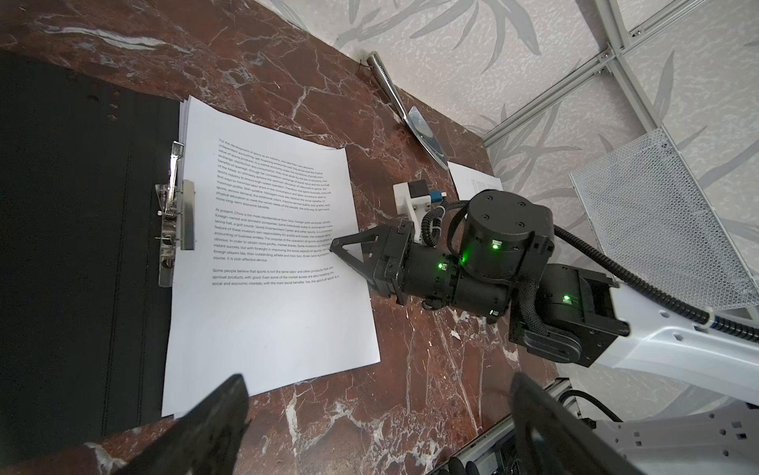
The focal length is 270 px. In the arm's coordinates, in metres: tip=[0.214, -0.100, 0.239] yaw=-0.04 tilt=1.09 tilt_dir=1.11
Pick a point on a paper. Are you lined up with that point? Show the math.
Paper: at (272, 317)
Going straight down, the gripper lands at: (226, 388)
Offset right in the picture ≈ 0.032 m
Offset up in the picture ≈ 0.065 m
Picture right, in the arm's axes = (cos(yaw), sin(yaw)) = (cos(-0.04), sin(-0.04)) = (0.999, -0.040)
Picture up, in the arm's axes = (-sin(yaw), cos(yaw)) = (0.040, 0.999)
Move = offset right × picture right + offset up × picture up = 0.032 × (0.999, -0.040) + 0.065 × (0.040, 0.999) = (0.035, 0.064) m
Target = tip + move = (0.214, -0.100) + (0.035, 0.064) = (0.249, -0.036) m
Distance to move = √(0.035² + 0.064²) = 0.073 m
Lined up (within 0.02 m)? 0.073 ≥ 0.02, so no
